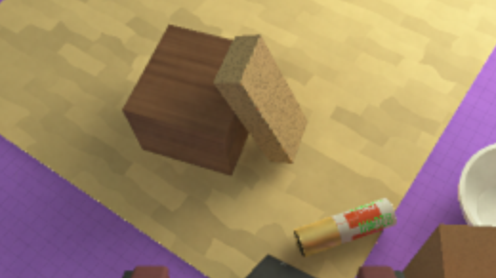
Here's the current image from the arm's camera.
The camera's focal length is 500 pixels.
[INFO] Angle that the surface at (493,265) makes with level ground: 0 deg
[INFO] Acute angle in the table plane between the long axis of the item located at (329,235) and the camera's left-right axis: 19 deg
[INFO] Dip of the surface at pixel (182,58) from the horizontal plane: 0 deg
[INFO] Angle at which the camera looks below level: 59 deg
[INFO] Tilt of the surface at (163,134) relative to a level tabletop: 90 deg
